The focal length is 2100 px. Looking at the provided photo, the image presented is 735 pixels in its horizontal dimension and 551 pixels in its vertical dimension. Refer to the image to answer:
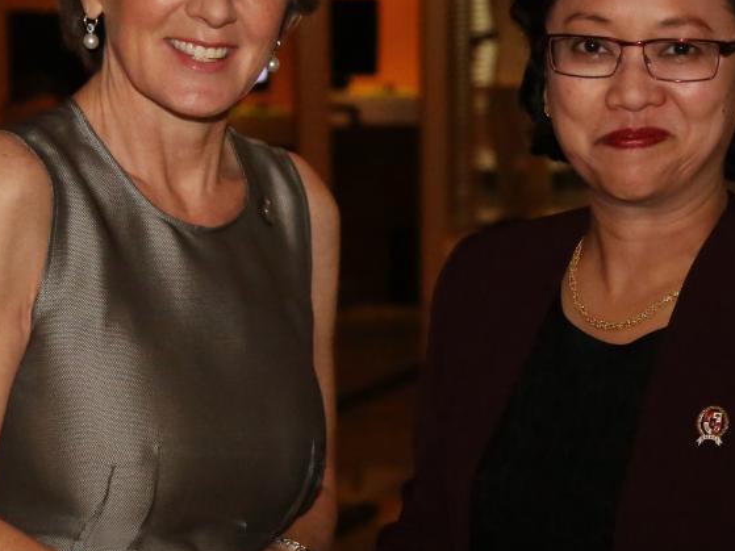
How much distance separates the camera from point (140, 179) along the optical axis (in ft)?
6.22

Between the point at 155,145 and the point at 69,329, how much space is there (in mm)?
215

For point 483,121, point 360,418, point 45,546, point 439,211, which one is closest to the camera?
point 45,546

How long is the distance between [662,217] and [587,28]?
0.19 meters

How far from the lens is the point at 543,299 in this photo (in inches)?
78.4

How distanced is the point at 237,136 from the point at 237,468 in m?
0.39

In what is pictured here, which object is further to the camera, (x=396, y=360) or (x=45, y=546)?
(x=396, y=360)

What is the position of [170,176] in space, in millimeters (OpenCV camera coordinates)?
(-180, -90, 1924)

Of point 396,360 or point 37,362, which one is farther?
point 396,360

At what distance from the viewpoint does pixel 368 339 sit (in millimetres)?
10020

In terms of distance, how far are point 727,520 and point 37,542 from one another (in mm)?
583

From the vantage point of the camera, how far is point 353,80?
11.1 meters

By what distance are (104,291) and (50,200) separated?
0.09 meters

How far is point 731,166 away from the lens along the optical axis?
6.47 feet

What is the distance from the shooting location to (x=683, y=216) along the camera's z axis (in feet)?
6.30

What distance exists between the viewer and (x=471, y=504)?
6.35 feet

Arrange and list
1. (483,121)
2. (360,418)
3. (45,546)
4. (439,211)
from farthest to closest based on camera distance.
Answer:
(483,121)
(439,211)
(360,418)
(45,546)

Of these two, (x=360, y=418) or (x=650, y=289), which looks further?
(x=360, y=418)

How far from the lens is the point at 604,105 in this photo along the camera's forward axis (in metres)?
1.85

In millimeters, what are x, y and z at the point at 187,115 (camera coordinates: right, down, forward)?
(-159, -142, 1859)

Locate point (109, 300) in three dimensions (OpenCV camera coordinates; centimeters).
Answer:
(-22, 2, 181)

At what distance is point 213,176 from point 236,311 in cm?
14

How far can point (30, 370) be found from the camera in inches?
69.8
